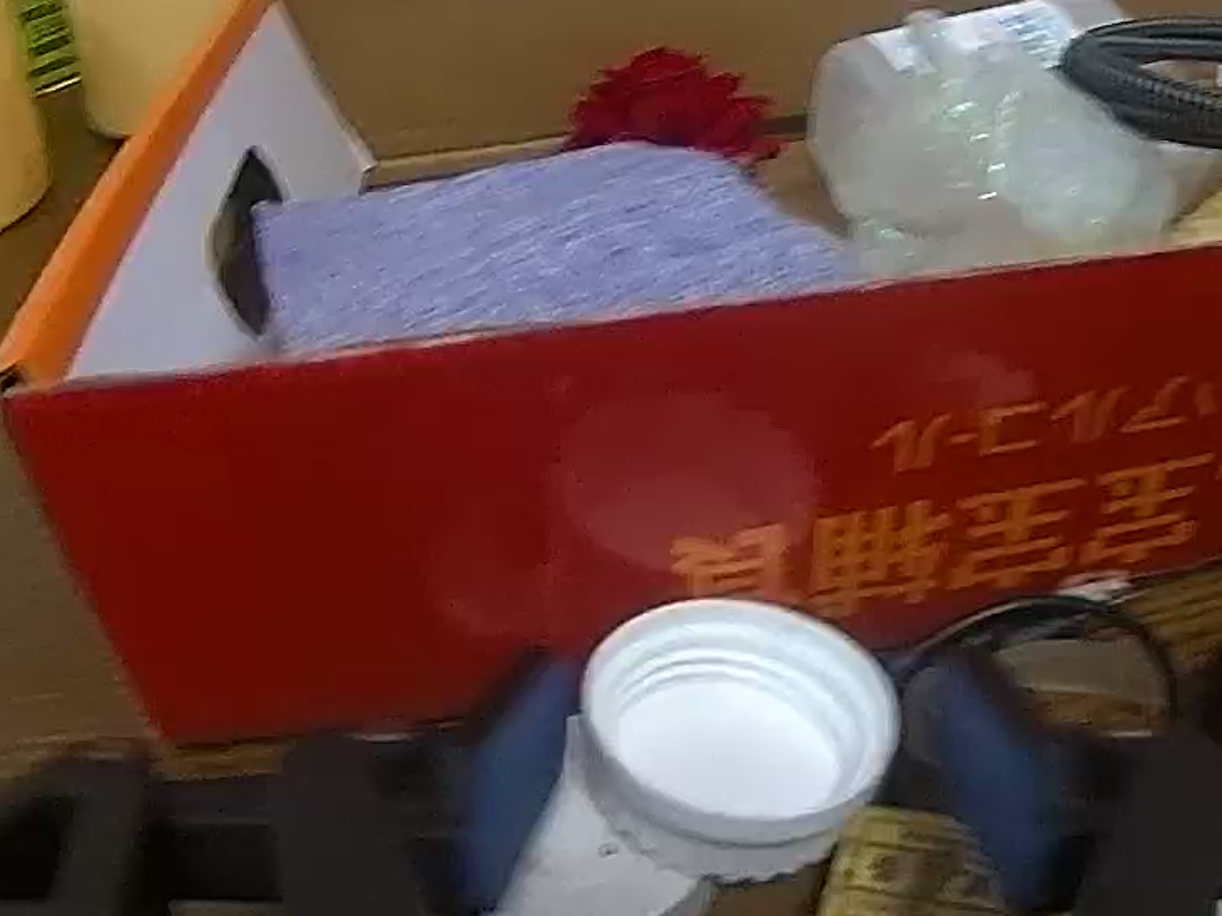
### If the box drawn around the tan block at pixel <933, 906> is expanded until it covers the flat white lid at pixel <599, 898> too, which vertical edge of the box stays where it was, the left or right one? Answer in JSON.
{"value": "right"}

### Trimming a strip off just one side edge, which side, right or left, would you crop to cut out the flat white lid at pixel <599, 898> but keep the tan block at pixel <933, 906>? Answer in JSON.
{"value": "left"}

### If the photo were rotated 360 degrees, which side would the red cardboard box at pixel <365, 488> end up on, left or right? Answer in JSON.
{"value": "left"}

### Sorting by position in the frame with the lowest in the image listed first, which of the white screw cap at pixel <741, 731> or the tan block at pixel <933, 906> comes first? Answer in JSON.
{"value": "the tan block"}

